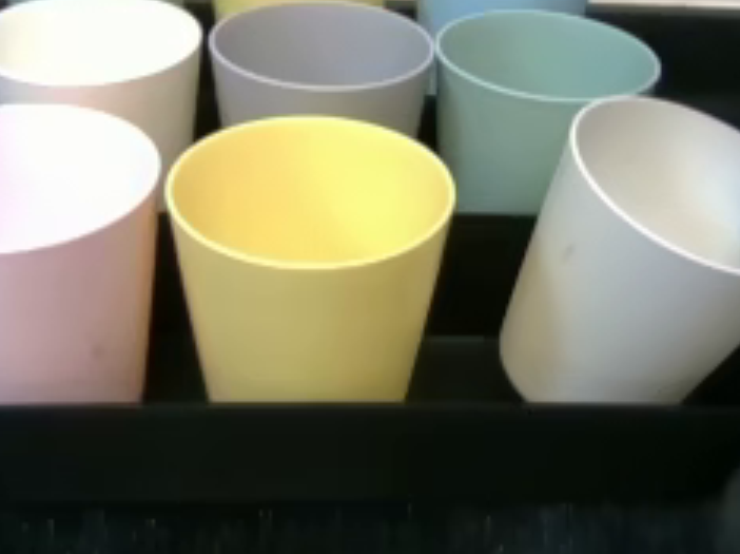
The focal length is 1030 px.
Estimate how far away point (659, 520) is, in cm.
29.2
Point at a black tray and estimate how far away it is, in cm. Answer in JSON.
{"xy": [317, 435], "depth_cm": 26.9}
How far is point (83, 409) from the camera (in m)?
0.259
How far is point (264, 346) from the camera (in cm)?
25.9
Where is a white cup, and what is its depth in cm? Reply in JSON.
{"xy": [640, 261], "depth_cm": 25.2}
